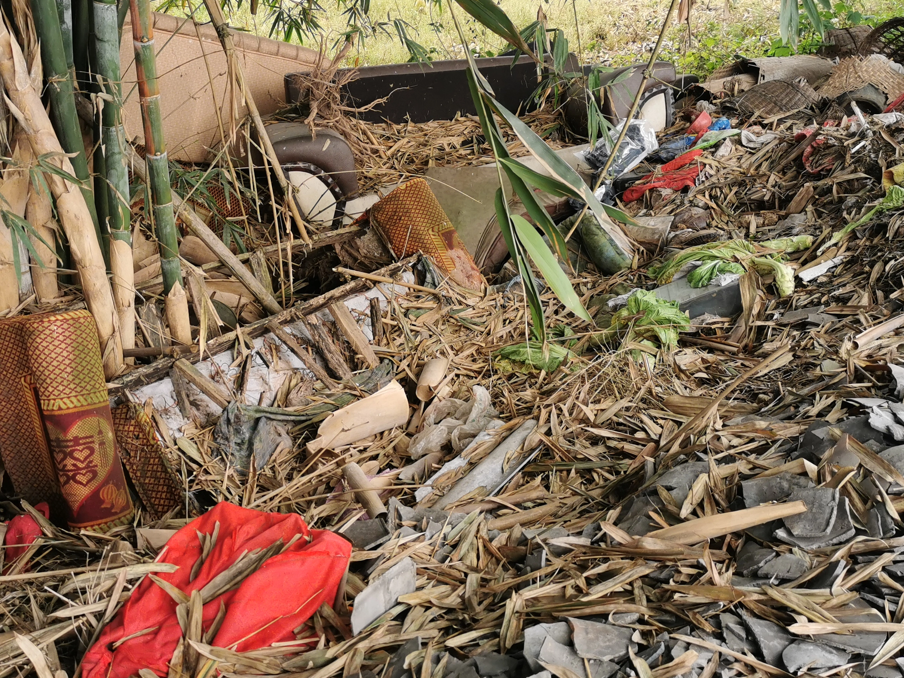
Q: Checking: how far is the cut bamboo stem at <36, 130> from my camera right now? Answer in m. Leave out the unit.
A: 1.86
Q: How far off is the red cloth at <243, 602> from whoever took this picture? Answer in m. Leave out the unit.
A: 1.64
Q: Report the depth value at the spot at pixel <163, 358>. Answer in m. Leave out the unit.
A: 2.09
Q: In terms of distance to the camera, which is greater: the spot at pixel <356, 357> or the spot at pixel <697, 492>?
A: spot at pixel <356, 357>
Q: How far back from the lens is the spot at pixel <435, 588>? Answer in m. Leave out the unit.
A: 1.68
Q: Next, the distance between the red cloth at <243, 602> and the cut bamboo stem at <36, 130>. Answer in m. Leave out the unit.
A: 0.78
